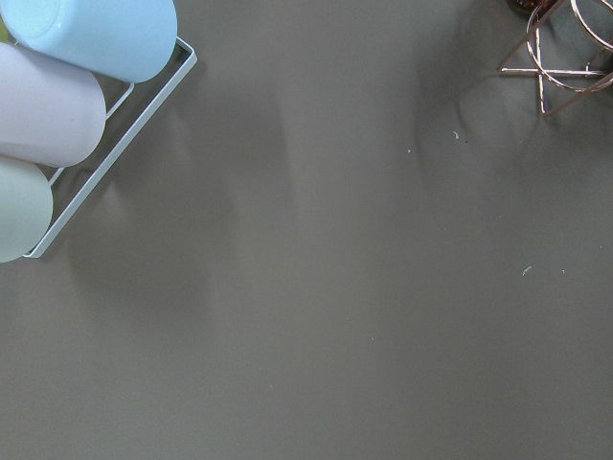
point [445, 223] depth (mm) = 399
farther of point [462, 155] and point [13, 210] = point [462, 155]
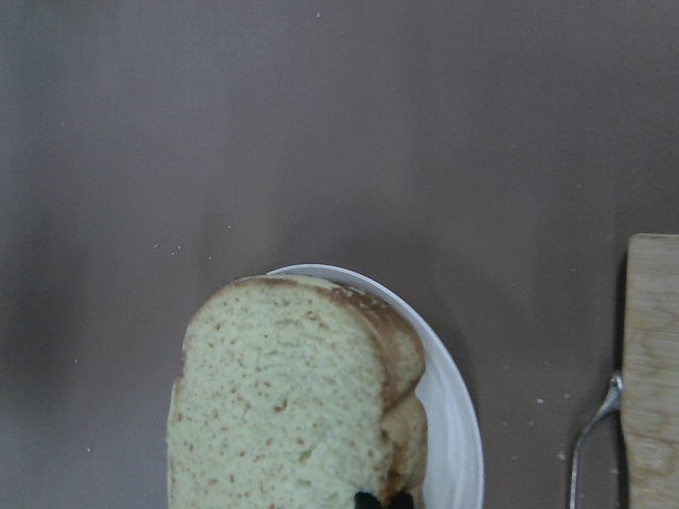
point [447, 82] depth (mm) = 276
farther of point [656, 411] and point [556, 165] = point [556, 165]
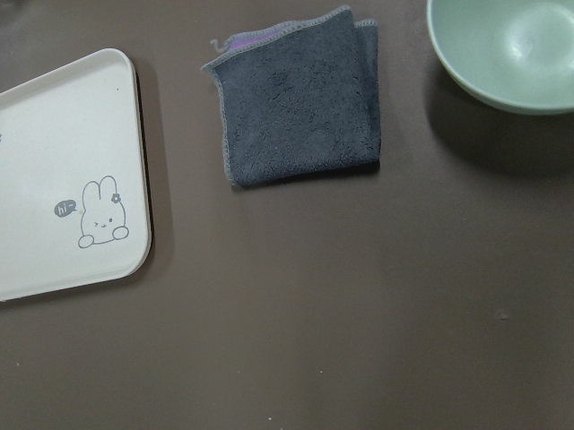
point [55, 259] depth (mm) = 406
